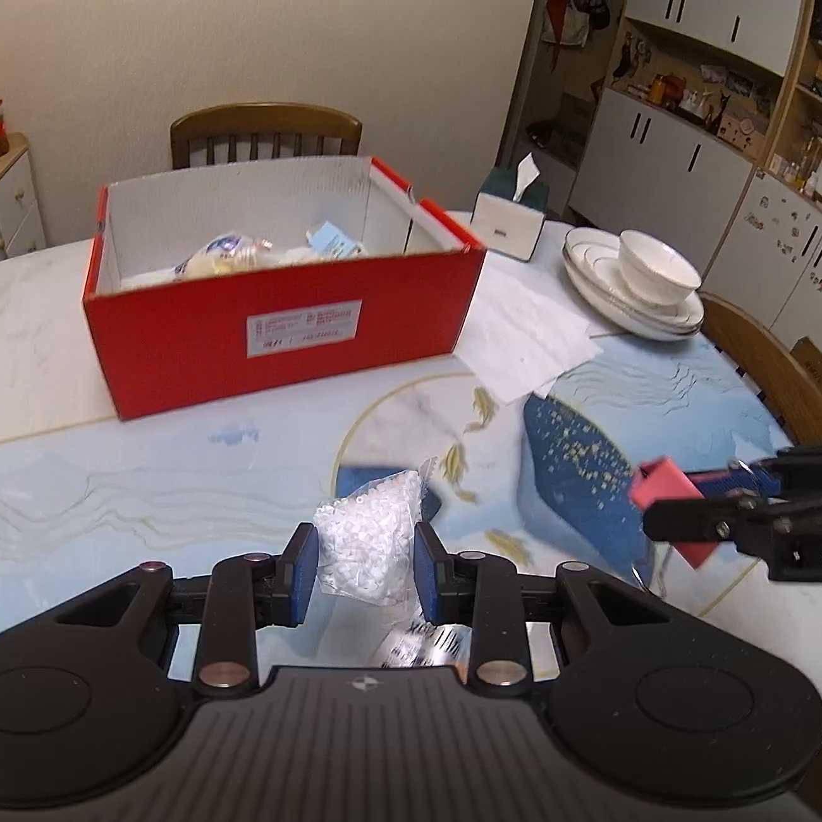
To sit at the horizontal centre of the frame, the white label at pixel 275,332 should move right.
Moving the white label over to the tissue box at pixel 507,226 requires a horizontal shift in the frame to the right.
the depth move for the tissue box at pixel 507,226 to reach the white label, relative to the camera, is closer
